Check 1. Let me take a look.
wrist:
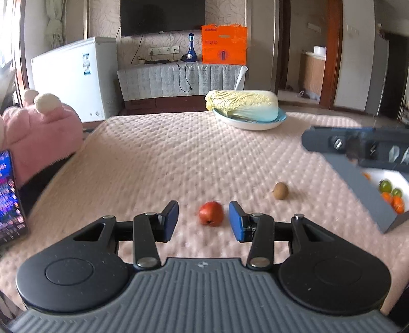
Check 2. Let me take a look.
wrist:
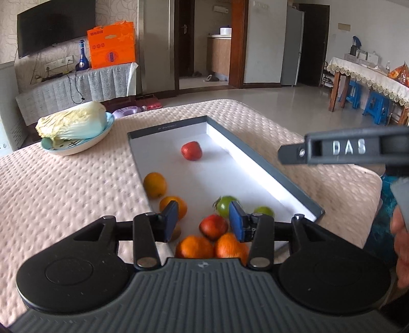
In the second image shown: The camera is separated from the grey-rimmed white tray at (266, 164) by 271 mm.
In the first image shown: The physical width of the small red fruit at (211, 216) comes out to 32 mm.
